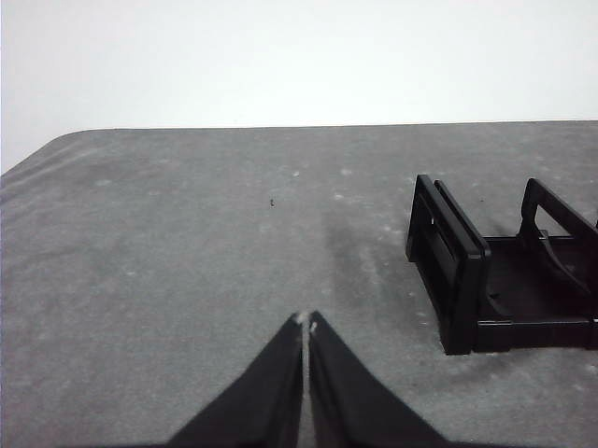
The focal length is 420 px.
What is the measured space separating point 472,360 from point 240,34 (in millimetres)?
574

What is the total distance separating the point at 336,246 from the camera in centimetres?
39.7

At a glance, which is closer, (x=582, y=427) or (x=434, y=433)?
(x=434, y=433)

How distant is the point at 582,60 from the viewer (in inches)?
27.10

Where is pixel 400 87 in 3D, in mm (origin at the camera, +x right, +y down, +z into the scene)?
(155, -226, 699)

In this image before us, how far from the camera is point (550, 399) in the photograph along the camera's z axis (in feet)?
0.82

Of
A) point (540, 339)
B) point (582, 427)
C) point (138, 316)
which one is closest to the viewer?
point (582, 427)

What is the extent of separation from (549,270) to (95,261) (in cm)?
38.2

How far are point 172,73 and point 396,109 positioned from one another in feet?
1.21

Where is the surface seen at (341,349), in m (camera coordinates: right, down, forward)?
(0.008, 0.029, 0.097)

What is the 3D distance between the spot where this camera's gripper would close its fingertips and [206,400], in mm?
161

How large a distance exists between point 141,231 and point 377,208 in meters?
0.25

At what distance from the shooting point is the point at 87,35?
64.5 cm

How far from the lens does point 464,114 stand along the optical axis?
725 mm

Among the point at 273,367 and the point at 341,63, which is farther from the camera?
the point at 341,63

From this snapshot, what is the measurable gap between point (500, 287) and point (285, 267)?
0.569ft

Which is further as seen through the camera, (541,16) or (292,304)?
(541,16)

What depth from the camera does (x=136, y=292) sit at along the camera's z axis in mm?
341

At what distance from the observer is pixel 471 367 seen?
273 millimetres

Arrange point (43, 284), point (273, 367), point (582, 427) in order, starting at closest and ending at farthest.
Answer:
1. point (273, 367)
2. point (582, 427)
3. point (43, 284)

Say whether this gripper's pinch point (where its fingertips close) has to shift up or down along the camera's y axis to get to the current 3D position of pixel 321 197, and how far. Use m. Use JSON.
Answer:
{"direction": "up", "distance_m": 0.061}

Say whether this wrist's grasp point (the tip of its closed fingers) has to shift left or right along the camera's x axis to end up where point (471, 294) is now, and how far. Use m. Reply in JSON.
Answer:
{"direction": "right", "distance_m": 0.099}

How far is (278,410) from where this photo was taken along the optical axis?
0.08 metres

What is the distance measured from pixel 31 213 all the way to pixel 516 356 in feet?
1.58

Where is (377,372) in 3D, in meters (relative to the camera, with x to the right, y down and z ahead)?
(0.045, 0.094, 0.269)

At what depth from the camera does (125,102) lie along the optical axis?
0.69 meters

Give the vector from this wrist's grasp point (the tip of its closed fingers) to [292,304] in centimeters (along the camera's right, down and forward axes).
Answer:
(-1.1, 3.2, 20.2)
